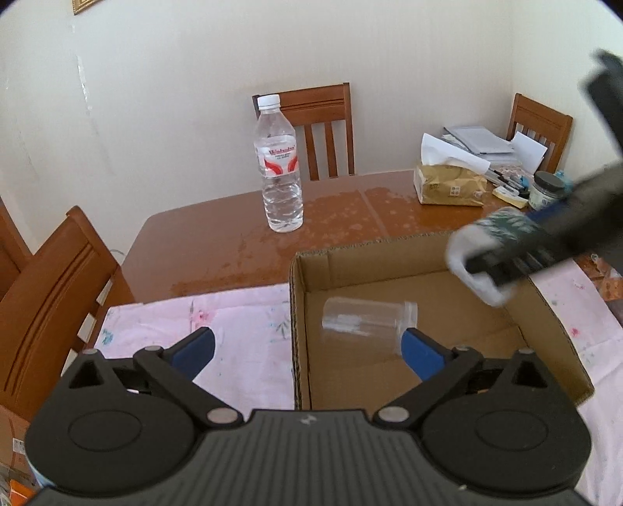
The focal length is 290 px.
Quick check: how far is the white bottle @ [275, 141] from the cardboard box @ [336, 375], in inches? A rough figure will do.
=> Approximately 12 in.
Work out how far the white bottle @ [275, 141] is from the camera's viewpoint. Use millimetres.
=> 383 mm, roughly.
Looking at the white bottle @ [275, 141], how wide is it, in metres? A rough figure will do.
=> Somewhere near 0.06 m.
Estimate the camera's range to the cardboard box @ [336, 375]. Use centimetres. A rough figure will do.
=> Roughly 26 cm from the viewpoint.
